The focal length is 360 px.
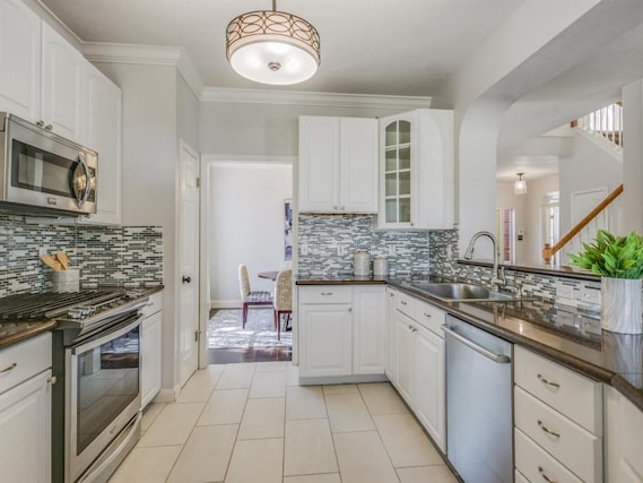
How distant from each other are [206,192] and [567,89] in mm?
3442

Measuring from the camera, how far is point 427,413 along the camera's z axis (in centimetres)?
212

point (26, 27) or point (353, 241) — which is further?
point (353, 241)

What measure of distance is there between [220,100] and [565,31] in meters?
2.81

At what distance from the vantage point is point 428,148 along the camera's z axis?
3.05 m

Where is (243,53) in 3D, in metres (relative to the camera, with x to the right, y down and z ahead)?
(-0.34, -0.83, 1.62)

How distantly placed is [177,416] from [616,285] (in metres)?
2.66

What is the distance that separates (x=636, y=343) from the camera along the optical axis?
116cm

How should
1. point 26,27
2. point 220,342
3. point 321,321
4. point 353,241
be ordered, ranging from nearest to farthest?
1. point 26,27
2. point 321,321
3. point 353,241
4. point 220,342

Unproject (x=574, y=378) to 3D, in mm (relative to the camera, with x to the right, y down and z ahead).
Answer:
(757, 408, 1048)

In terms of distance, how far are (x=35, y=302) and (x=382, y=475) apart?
2027 mm

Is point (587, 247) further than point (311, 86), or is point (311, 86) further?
point (311, 86)

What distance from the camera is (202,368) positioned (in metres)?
3.46

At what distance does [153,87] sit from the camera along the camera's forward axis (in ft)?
9.19

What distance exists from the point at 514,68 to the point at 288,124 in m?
2.04

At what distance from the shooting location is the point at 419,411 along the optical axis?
2249 mm

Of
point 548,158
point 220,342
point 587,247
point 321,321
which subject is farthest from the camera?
point 548,158

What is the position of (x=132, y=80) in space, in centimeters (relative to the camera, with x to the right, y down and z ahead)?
(-142, -121, 281)

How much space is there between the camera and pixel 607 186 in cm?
470

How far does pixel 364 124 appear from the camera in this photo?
10.7ft

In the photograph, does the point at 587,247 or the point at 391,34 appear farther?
the point at 391,34

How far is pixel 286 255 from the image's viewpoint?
21.0ft

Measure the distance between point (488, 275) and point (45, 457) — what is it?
101 inches
